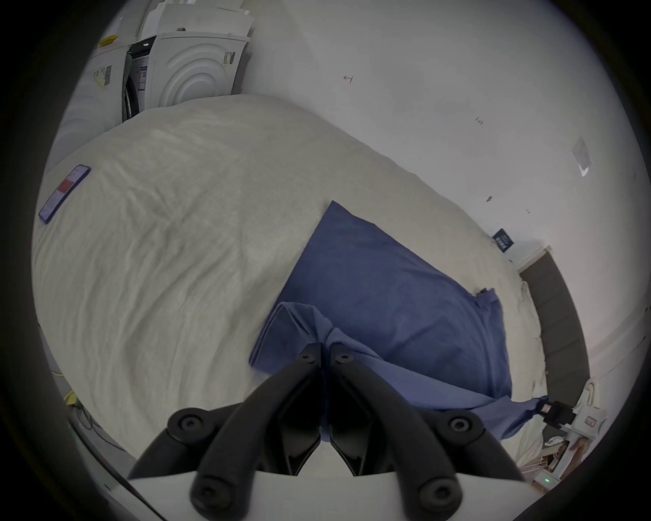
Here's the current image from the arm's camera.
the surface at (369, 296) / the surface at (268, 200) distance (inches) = 8.9
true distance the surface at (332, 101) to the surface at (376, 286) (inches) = 38.3
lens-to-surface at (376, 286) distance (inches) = 11.6
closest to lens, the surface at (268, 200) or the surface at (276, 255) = surface at (276, 255)
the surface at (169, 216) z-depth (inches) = 8.4
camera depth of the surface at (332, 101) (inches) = 29.9
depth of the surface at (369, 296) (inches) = 11.0
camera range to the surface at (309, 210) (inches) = 13.1
